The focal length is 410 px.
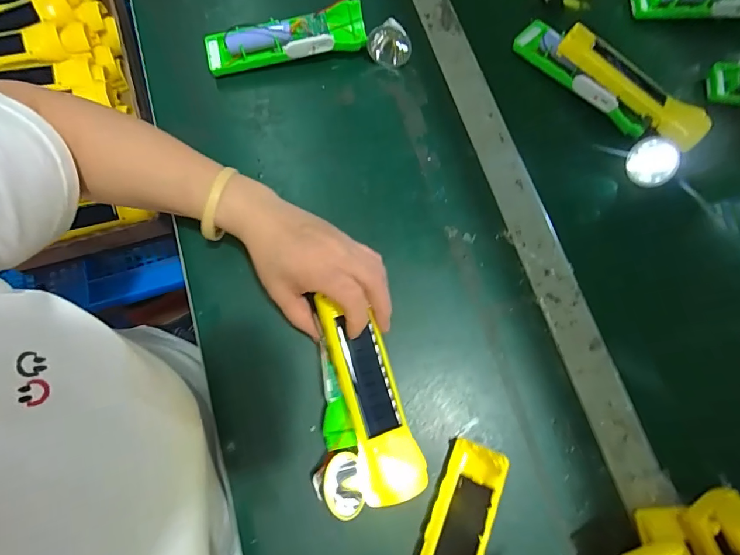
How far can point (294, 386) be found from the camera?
0.356 metres

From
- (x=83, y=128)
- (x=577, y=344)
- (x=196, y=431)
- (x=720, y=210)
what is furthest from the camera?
(x=720, y=210)

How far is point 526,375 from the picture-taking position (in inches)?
14.09

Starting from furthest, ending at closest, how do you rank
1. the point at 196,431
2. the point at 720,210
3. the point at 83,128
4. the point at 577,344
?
the point at 720,210 > the point at 577,344 > the point at 83,128 > the point at 196,431

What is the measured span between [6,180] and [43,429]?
155mm

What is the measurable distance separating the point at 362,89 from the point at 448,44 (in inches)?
4.26

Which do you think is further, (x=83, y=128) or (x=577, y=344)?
(x=577, y=344)

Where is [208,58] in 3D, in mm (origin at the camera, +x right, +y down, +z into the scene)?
(-163, -222, 416)

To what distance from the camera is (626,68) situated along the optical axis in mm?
405

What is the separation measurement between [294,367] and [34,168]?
23.3 cm

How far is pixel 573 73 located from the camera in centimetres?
42.1

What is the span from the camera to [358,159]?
0.409m

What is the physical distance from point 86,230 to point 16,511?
1.377 ft

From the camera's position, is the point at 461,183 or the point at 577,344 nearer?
the point at 577,344

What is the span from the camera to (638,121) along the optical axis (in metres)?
0.410

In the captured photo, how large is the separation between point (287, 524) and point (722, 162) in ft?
2.515

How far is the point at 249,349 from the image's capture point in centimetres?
36.2

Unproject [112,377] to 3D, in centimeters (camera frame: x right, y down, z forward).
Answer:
(-14.2, 5.5, 22.8)

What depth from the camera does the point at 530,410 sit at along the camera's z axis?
0.349 m

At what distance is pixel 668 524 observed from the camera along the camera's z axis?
12.39 inches

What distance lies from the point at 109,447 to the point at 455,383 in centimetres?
25.5

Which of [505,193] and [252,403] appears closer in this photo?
[252,403]

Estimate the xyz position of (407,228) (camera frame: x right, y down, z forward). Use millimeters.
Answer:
(36, -47, 394)
